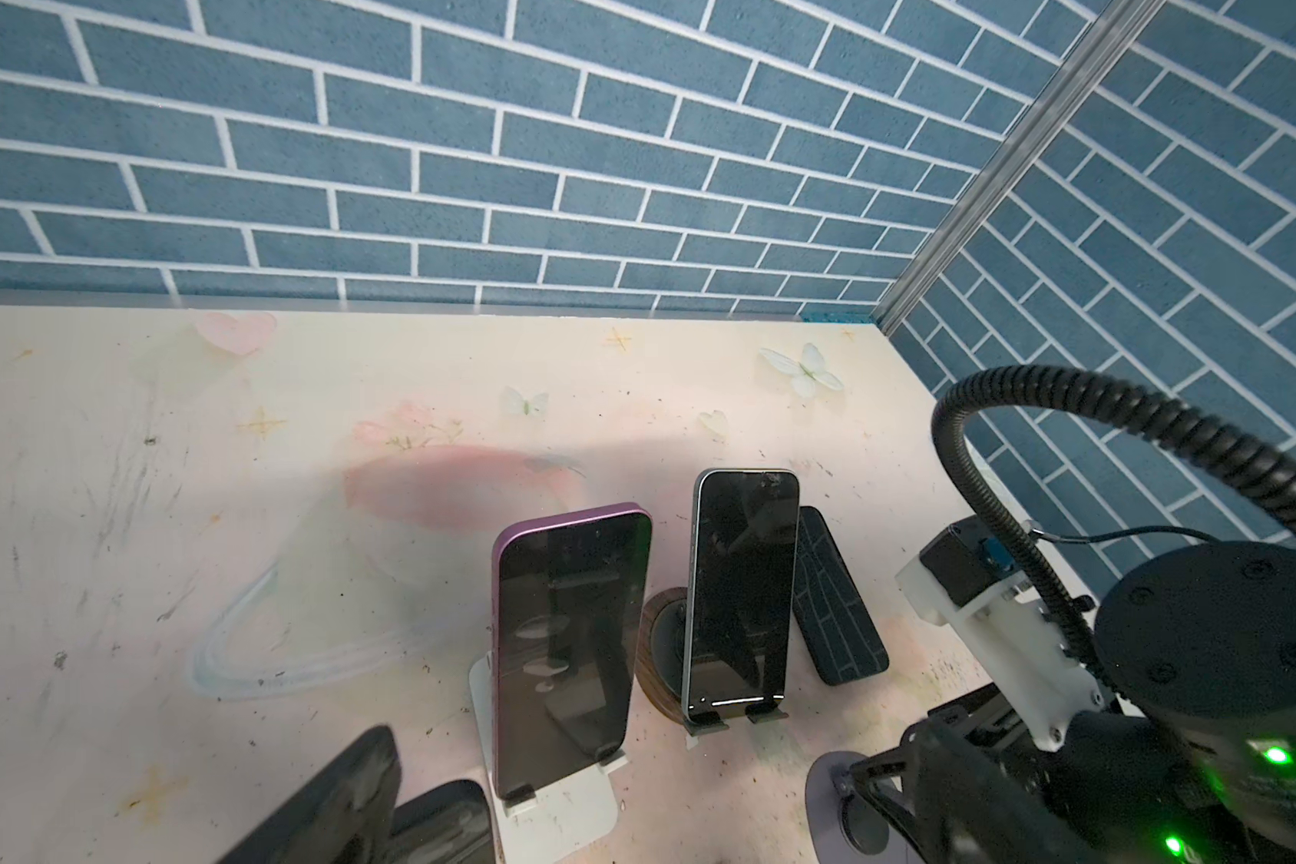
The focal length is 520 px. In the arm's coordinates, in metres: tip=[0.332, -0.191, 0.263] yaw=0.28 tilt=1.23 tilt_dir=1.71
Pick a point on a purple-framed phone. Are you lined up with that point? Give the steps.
Purple-framed phone: pixel (567, 653)
Going straight down, the gripper lands at: (485, 863)
Offset right in the image ≈ 0.009 m
Offset up in the image ≈ 0.062 m
Image right, in the arm's axes = (cos(yaw), sin(yaw)) = (cos(0.28), sin(0.28)) = (0.961, 0.276)
Image up, in the arm's axes = (-sin(yaw), cos(yaw)) = (-0.276, 0.961)
Move = offset right × image right + offset up × image up = 0.009 × (0.961, 0.276) + 0.062 × (-0.276, 0.961) = (-0.008, 0.062) m
Target = tip + move = (0.332, -0.191) + (-0.008, 0.062) = (0.324, -0.129) m
Distance to move = √((-0.008)² + 0.062²) = 0.063 m
Lined up (within 0.02 m)? 0.063 ≥ 0.02, so no
